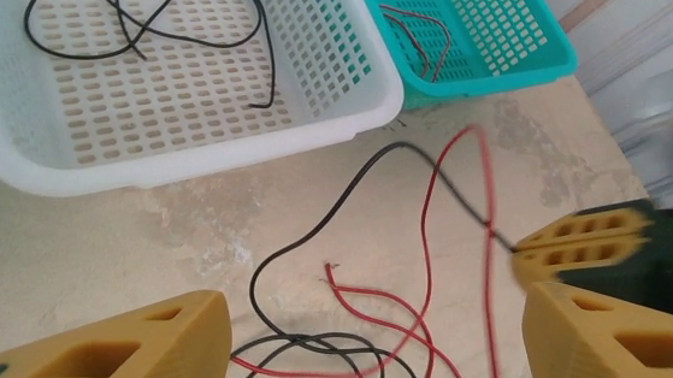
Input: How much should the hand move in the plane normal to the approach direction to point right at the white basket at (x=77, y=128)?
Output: 21.0cm left, then 7.0cm down
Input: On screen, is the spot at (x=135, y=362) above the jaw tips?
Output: no
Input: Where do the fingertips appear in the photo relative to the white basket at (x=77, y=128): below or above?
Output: below
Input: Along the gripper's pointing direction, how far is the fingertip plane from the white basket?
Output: 22.9cm
